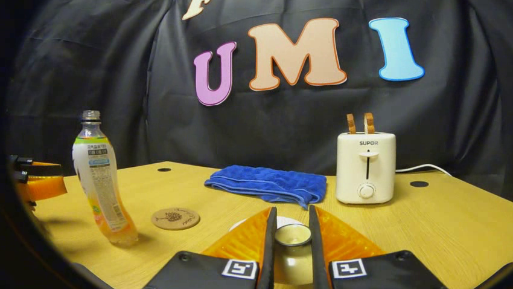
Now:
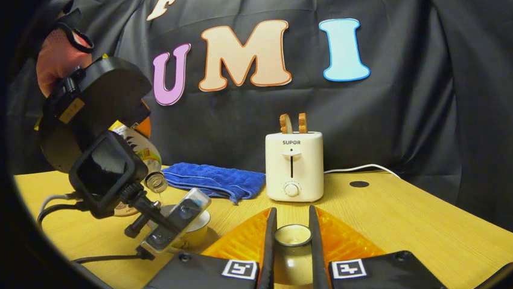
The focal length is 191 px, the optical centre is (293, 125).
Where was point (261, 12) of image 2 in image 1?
[308, 11]
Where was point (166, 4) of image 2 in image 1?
[202, 3]
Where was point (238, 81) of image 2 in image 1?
[291, 81]
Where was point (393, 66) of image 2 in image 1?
[445, 65]
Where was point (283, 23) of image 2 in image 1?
[334, 22]
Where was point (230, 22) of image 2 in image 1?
[277, 20]
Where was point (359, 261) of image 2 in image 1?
on the gripper
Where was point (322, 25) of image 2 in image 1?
[372, 23]
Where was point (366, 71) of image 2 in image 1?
[420, 70]
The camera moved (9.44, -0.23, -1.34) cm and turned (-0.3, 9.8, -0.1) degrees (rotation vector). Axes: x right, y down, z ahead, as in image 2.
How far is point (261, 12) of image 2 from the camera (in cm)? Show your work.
In image 1: (308, 11)
Lens distortion: too large to triangulate
Estimated depth ≈ 73.7 cm
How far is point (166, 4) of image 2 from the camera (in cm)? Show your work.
In image 1: (202, 3)
Lens distortion: too large to triangulate
Estimated depth ≈ 84.3 cm
